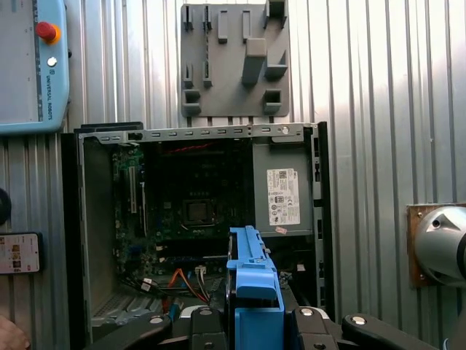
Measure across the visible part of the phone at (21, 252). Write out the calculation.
True size: about 7.5 cm
Edges: (21, 232), (21, 273)
Apparent size = 273 - 232 = 41 px
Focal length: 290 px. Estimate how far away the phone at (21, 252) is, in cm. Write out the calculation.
Distance from the camera = focal length * true size / apparent size = 290 * 7.5 / 41 = 53.0 cm
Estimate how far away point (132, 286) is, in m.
0.48
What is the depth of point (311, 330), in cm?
9.9
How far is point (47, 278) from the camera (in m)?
0.55
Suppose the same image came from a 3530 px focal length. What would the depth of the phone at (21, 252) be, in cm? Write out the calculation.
Distance from the camera = focal length * true size / apparent size = 3530 * 7.5 / 41 = 645.7 cm
